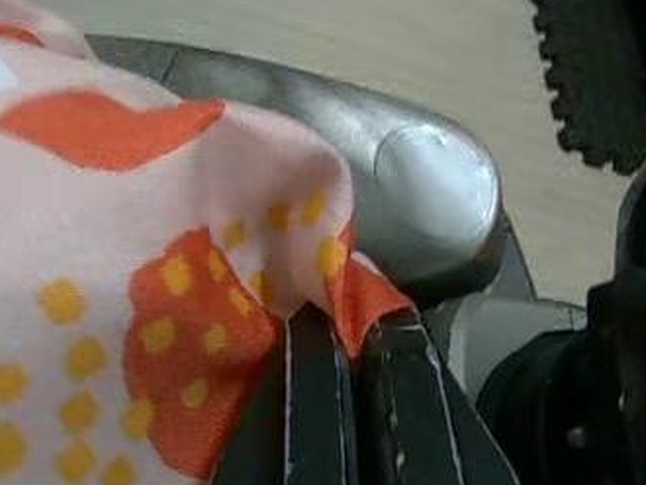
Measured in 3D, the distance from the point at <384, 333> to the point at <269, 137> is 2.9 centimetres.
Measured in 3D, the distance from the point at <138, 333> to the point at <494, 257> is 29.5 centimetres.
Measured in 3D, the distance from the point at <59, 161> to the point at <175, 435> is 3.4 centimetres.
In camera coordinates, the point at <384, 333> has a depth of 9.4 centimetres.
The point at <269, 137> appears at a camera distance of 10.4 centimetres.
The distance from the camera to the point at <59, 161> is 9.2 centimetres.
